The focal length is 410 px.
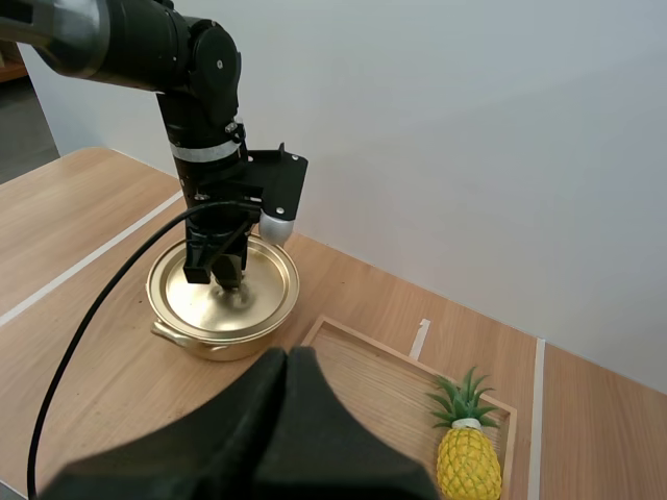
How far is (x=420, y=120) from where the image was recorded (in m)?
0.470

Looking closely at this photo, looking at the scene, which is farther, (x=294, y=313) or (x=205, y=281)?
(x=294, y=313)

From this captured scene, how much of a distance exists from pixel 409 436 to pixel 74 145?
78.8cm

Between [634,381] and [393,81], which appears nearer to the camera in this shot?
[393,81]

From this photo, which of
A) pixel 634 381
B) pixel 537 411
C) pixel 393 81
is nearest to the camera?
pixel 393 81

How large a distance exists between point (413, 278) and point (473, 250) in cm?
10.8

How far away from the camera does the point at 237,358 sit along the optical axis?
46.9 cm

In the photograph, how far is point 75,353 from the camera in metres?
0.445

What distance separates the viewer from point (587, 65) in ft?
1.231

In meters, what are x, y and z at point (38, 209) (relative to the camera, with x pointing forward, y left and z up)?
(0.593, 0.442, 0.066)

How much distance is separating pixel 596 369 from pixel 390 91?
1.551ft

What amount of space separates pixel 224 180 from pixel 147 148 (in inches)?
17.23

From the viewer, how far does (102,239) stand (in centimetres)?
57.6

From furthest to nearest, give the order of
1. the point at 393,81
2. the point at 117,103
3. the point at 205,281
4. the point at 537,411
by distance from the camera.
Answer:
the point at 117,103, the point at 537,411, the point at 393,81, the point at 205,281

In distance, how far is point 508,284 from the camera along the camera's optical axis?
0.553m

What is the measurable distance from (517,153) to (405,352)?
10.90 inches

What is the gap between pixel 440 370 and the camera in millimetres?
517

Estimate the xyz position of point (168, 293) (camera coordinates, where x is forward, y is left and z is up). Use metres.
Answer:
(0.447, 0.186, -0.044)

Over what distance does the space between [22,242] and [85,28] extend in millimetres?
441

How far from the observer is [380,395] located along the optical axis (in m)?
0.468

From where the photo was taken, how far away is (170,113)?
306 millimetres

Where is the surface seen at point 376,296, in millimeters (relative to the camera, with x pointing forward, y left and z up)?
(591, -59, -62)

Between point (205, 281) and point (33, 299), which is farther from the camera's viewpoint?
point (33, 299)
